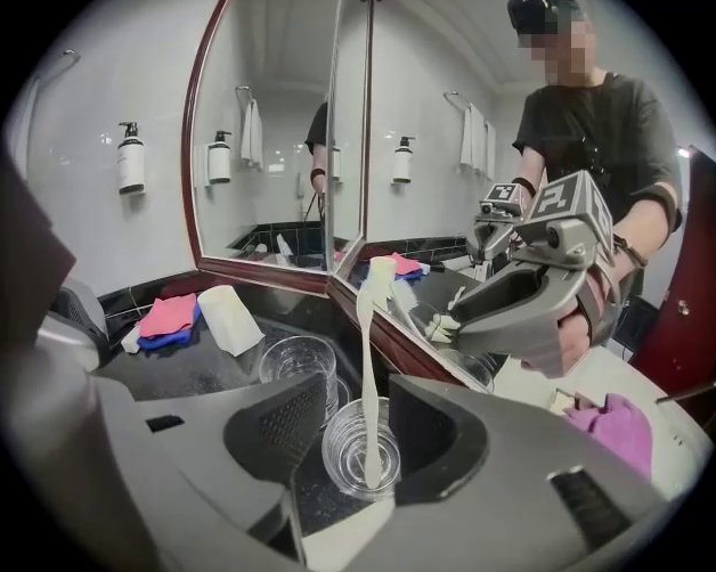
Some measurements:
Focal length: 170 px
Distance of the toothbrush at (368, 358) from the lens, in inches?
5.3 in or so.
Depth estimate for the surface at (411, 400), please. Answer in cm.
7.3 cm.
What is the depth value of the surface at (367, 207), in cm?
Looks like 56.1 cm.
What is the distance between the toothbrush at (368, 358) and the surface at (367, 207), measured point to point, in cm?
About 53.9 cm, straight-line.
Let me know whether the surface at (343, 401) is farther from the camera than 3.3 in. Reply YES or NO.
YES
